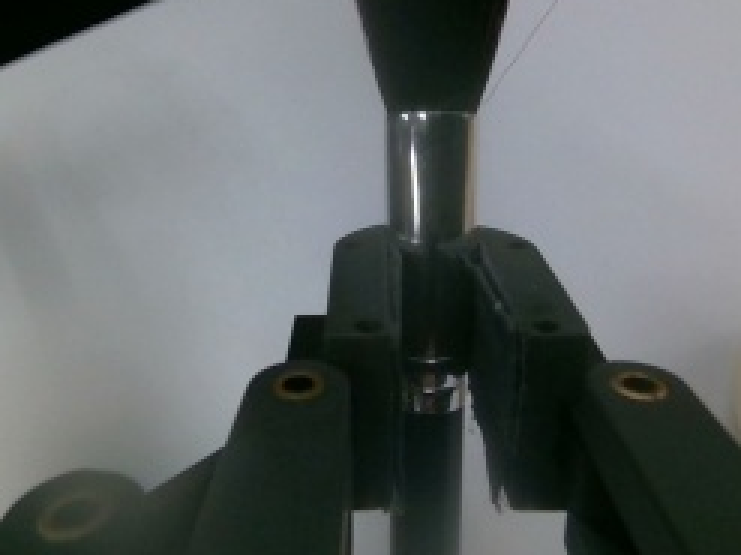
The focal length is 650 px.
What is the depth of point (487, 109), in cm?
31.9
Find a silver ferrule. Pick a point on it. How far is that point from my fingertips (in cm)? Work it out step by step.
Where the fingertips would meet: pixel (422, 291), depth ≈ 11.2 cm
Silver ferrule: pixel (430, 133), depth ≈ 8.4 cm
Ahead = object depth - fingertip depth = 8.4 - 11.2 = -2.8 cm
Right of the fingertips ≈ -0.1 cm
Down from the fingertips ≈ -2.2 cm
Distance = √(ahead² + right² + down²) = √((-2.8)² + (-0.1)² + (-2.2)²) = 3.6 cm
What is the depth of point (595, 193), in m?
0.27
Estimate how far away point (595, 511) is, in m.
0.07
